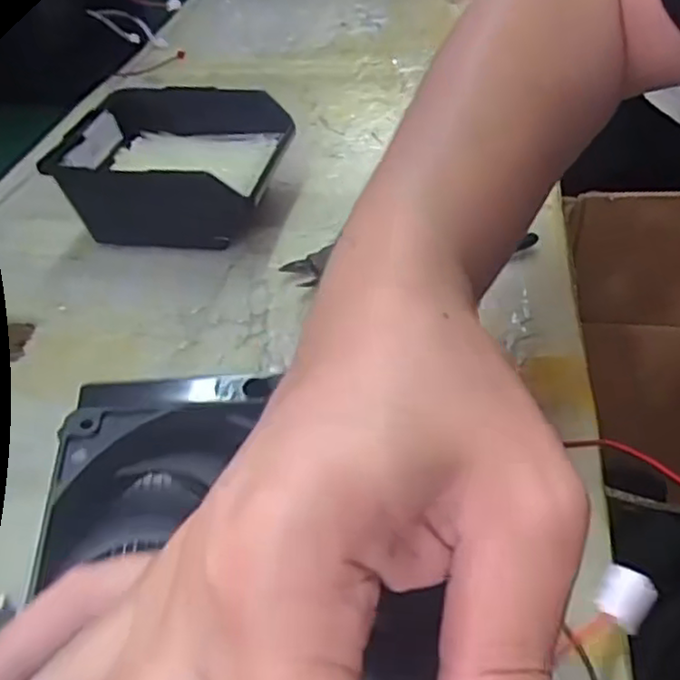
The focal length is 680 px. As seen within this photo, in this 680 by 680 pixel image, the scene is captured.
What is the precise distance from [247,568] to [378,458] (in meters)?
0.030

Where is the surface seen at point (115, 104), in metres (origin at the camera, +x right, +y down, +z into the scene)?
(-0.160, -0.167, 0.483)

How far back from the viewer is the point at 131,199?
16.31 inches

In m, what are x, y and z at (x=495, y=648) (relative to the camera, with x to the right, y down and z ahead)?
(0.028, 0.056, 0.123)

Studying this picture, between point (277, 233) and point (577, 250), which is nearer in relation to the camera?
point (277, 233)

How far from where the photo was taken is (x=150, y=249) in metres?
0.440

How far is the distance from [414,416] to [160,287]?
308mm

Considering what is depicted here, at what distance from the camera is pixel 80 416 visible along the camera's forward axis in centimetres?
21.2

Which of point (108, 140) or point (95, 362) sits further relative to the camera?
point (108, 140)

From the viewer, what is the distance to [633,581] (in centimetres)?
18.2

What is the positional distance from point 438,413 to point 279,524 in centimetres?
3.9

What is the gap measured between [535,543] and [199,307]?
0.994 ft

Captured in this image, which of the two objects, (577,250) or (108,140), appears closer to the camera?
(108,140)

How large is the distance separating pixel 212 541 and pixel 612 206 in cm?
72.7

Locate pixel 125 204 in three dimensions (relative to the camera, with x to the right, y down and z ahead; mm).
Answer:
(-132, -83, 418)

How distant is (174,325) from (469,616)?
292 mm

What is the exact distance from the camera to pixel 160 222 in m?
0.426

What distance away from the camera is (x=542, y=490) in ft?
0.419

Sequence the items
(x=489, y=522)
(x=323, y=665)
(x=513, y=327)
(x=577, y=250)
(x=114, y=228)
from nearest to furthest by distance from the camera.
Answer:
(x=323, y=665) → (x=489, y=522) → (x=513, y=327) → (x=114, y=228) → (x=577, y=250)

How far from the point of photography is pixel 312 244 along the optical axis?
43.4 cm

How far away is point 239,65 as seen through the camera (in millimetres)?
674

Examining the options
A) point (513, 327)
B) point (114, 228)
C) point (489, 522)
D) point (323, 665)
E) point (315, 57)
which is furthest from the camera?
point (315, 57)

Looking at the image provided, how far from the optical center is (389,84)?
0.611 metres
